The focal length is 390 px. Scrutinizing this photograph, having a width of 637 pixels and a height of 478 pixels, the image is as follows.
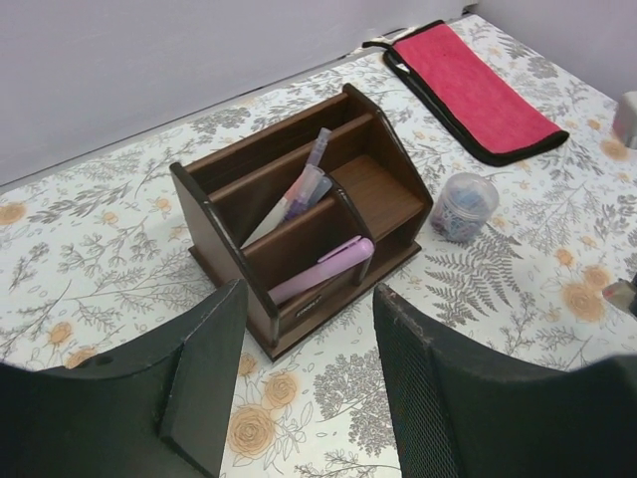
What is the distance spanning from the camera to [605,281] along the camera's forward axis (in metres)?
0.432

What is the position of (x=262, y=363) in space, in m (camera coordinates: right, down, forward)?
(-0.044, 0.110, 0.355)

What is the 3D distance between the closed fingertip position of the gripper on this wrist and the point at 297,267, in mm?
218

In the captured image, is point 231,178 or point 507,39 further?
point 507,39

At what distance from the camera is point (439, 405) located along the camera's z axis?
0.229 feet

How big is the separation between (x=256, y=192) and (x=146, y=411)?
0.846 feet

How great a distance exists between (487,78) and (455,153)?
18.5 centimetres

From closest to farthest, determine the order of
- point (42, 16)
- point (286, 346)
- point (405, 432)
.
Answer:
point (405, 432), point (286, 346), point (42, 16)

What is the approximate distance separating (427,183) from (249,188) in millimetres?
273

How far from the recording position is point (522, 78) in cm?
63.5

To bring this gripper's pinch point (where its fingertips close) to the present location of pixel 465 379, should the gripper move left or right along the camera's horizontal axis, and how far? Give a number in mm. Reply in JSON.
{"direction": "right", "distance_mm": 25}

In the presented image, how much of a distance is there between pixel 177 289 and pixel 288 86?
13.82 inches

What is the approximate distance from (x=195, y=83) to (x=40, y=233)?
0.271 metres

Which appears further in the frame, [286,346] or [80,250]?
[80,250]

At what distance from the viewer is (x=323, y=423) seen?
33.1cm

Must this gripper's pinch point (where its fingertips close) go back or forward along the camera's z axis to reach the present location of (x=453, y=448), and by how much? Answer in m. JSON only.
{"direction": "back", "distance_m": 0.085}

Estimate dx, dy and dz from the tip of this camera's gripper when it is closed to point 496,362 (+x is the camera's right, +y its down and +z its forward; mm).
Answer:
(37, 5, -76)

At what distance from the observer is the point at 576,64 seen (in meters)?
0.670

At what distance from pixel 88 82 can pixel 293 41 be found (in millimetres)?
293

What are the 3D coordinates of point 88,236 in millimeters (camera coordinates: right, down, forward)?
(-238, -7, 413)

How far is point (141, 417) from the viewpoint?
6.3cm

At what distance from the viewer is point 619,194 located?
0.508 m

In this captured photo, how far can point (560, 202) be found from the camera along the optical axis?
492mm

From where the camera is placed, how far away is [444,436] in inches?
2.64

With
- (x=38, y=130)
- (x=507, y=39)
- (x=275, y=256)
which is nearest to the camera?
(x=275, y=256)

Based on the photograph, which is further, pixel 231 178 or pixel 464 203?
pixel 464 203

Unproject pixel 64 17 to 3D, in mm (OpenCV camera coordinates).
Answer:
(-244, -223, 382)
